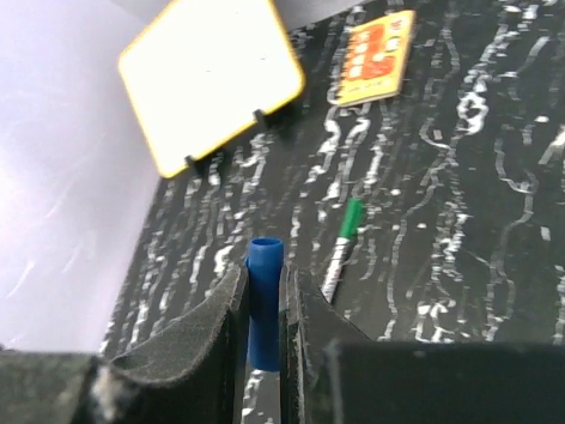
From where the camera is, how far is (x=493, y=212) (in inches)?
14.32

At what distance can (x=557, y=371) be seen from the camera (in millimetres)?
32

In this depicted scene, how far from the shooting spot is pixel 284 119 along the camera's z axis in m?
0.618

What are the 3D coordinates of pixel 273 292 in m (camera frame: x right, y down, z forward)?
(-0.003, 0.024, 0.140)

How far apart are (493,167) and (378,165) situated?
119 millimetres

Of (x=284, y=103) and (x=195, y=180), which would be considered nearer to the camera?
(x=284, y=103)

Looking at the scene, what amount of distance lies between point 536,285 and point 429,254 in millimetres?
90

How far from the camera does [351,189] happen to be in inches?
19.03

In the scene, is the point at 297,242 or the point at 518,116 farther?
the point at 297,242

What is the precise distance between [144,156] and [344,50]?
42.4 cm

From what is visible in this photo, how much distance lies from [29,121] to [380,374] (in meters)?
0.806

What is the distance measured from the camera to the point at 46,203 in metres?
0.739

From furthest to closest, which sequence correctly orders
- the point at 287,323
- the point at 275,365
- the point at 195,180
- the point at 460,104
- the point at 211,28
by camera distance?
the point at 195,180 > the point at 211,28 > the point at 460,104 > the point at 275,365 > the point at 287,323

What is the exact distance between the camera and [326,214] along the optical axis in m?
0.498

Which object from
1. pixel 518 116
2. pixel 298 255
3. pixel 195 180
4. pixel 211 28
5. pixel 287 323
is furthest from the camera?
pixel 195 180

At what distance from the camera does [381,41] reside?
51.9 cm

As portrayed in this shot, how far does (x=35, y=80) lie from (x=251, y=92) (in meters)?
0.360

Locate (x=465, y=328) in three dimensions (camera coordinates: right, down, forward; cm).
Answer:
(13.7, 8.7, 34.7)

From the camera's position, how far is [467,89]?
425 mm

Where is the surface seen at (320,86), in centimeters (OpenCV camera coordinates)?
(4.7, -15.5, 58.7)

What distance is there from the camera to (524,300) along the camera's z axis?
0.323 meters

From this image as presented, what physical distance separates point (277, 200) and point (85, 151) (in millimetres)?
387
